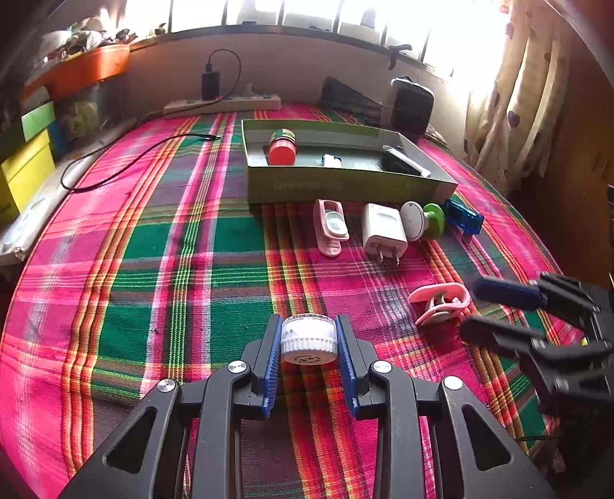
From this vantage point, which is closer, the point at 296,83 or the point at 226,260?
the point at 226,260

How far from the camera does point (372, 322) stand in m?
0.14

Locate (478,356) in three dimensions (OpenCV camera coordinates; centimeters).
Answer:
(12.4, 6.8, 12.7)

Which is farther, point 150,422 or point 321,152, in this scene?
point 321,152

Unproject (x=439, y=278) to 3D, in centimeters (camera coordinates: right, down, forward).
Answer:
(10.9, 1.4, 17.1)

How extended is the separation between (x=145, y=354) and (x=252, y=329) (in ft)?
0.21

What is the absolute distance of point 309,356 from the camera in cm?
10.2

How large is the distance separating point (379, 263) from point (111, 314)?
19.2 cm

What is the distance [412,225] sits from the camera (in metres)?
0.18

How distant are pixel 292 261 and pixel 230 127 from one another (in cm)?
29.5

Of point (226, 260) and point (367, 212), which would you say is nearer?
point (226, 260)

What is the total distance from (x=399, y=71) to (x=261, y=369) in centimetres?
74.6

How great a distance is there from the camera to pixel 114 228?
155 millimetres

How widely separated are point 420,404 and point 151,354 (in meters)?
0.13

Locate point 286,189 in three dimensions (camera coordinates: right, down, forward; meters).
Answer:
(-0.017, -0.059, 0.189)

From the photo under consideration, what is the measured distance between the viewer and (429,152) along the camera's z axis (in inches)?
16.38

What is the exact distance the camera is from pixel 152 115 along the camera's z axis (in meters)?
0.37

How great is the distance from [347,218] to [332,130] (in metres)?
0.17

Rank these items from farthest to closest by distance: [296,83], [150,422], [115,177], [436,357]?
[296,83] > [115,177] > [436,357] > [150,422]

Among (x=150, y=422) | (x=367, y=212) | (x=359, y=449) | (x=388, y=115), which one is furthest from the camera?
(x=388, y=115)

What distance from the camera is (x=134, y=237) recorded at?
0.502ft

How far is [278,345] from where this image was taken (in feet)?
0.33

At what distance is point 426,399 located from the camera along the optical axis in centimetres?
6.2
